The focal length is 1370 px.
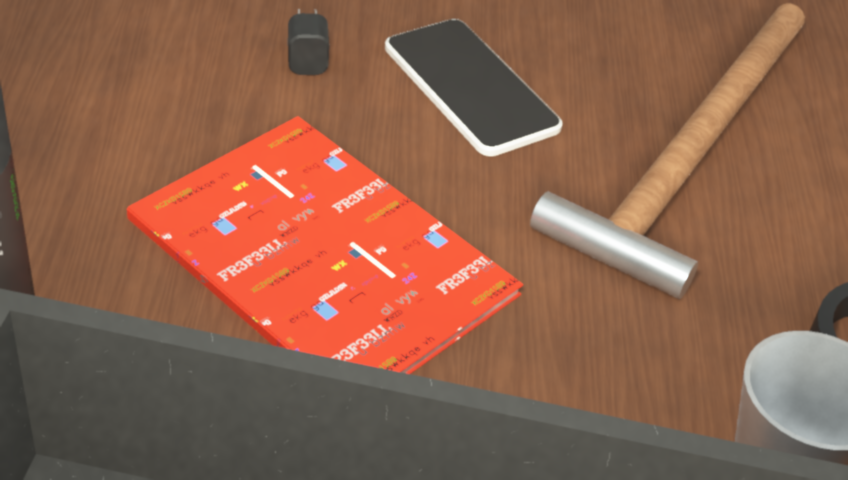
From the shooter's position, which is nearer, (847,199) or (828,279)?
(828,279)

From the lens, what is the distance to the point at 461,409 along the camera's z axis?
658 millimetres

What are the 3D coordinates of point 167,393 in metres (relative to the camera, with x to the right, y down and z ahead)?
(-0.130, 0.078, 0.694)

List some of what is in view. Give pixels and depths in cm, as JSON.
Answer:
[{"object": "book", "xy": [324, 253], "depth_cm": 87.6}, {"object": "phone", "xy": [473, 87], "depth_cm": 101.6}]

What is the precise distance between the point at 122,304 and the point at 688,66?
48.8 cm

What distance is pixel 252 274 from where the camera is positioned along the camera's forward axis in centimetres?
85.7

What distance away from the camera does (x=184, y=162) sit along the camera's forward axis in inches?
37.04

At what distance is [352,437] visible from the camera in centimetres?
68.9

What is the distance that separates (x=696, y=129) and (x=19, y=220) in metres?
0.483

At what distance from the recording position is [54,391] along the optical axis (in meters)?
0.712

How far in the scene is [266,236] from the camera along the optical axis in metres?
0.882

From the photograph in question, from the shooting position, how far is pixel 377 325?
83.6 cm

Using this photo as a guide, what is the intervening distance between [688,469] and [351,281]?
0.281 meters

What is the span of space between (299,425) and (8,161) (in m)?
0.201

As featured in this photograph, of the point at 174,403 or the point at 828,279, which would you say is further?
the point at 828,279

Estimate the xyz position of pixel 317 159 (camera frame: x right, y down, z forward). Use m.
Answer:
(-0.073, -0.055, 0.940)

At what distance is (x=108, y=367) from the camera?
68.9cm

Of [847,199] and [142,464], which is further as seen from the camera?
[847,199]
